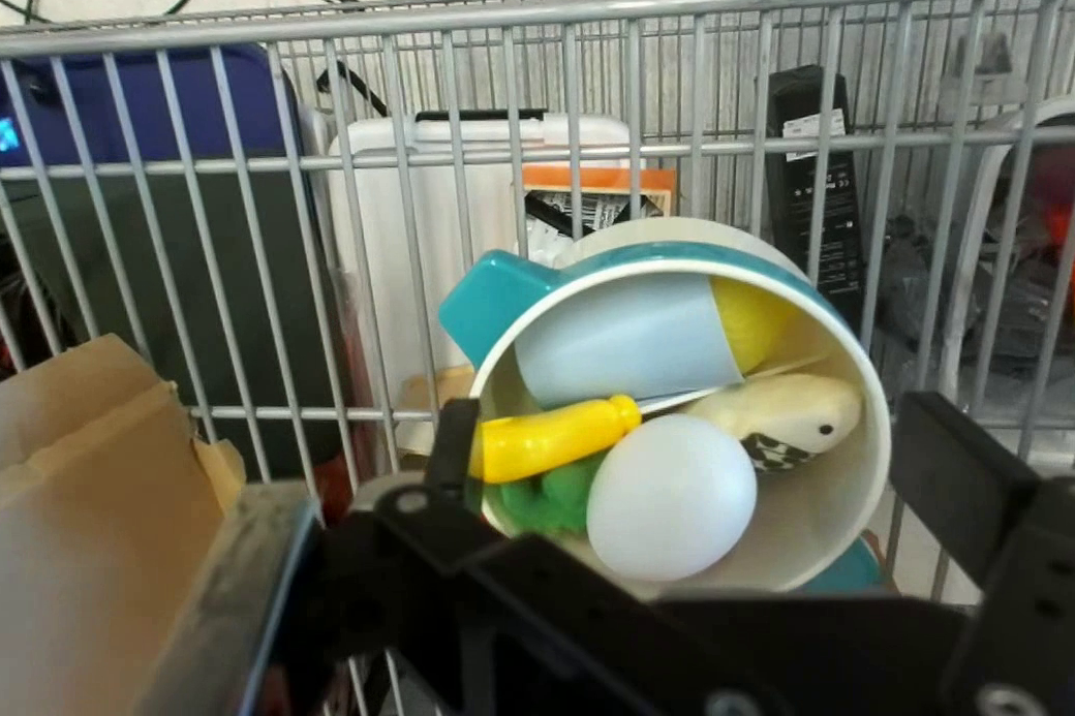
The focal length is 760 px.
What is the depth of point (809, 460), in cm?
24.4
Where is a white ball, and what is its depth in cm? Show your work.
Pixel: (672, 500)
Edge pixels: (633, 578), (710, 423)
Span in pixels = √((710 - 633)² + (578 - 423)²) = 173 px
Actual span ≈ 5.0 cm
Distance = focal length × actual span / span in pixels = 760 × 5.0 / 173 = 22.0 cm
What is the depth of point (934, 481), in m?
0.145
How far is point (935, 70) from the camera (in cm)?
78.2
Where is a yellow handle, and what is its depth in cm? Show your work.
Pixel: (534, 443)
Edge pixels: (554, 410), (565, 464)
Span in pixels = √((565 - 554)² + (464 - 410)²) = 55 px
Actual span ≈ 1.6 cm
Distance = focal length × actual span / span in pixels = 760 × 1.6 / 55 = 22.1 cm
